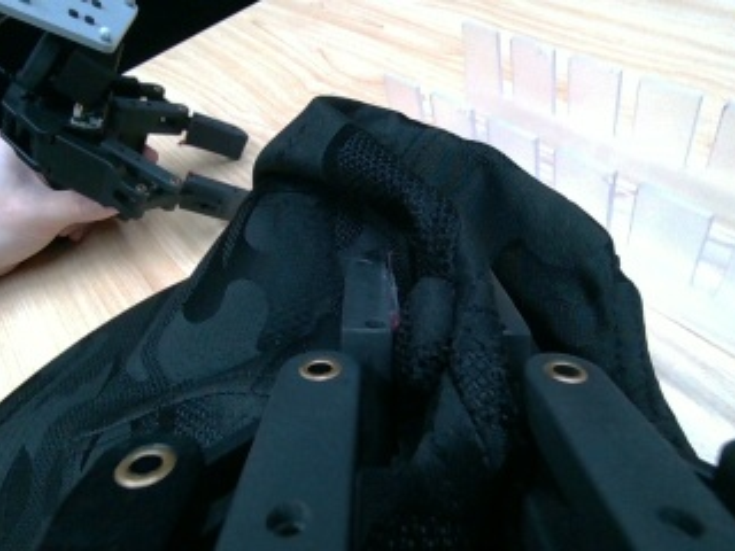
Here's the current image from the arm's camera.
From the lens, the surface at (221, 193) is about 12.0 inches away.
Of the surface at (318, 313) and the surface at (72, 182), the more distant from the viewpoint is the surface at (72, 182).
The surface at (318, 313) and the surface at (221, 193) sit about 8.2 inches from each other.
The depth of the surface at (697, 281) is 8.0 inches.
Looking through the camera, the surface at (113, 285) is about 12.3 inches away.
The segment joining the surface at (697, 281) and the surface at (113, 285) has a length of 12.4 inches.
